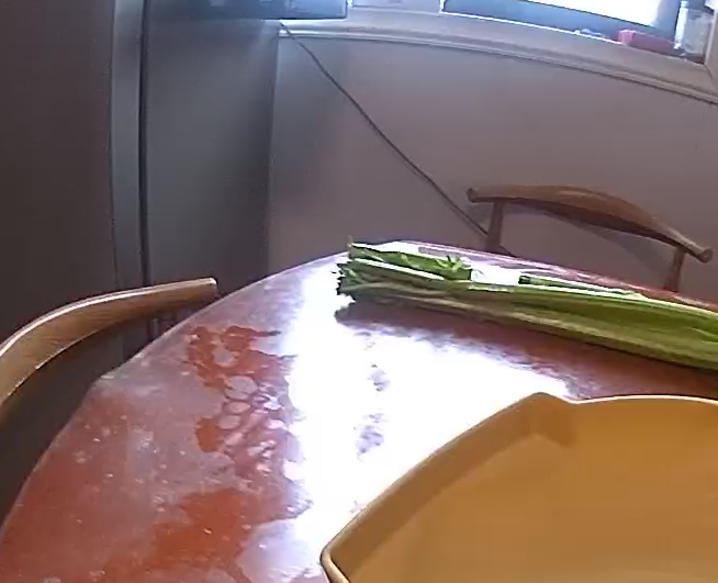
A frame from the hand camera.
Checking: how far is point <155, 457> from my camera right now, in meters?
It's 0.373 meters away.
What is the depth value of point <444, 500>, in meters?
Looks like 0.137 meters.
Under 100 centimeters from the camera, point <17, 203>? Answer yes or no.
yes
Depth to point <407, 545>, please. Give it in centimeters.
Roughly 12.8 centimeters from the viewpoint.
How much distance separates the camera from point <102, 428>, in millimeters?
399 millimeters from the camera.
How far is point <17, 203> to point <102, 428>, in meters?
Close to 0.569 meters.
